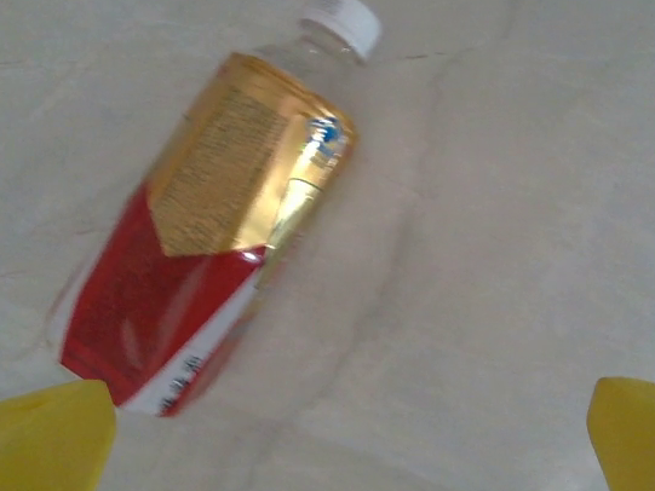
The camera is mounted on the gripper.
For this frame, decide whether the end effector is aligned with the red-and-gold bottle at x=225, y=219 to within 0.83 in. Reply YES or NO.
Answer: NO.
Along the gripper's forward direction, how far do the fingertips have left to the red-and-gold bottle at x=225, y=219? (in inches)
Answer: 3.4 in.
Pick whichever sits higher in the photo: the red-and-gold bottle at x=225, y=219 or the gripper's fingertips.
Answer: The red-and-gold bottle at x=225, y=219.
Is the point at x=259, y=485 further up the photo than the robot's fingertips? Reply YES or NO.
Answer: NO.
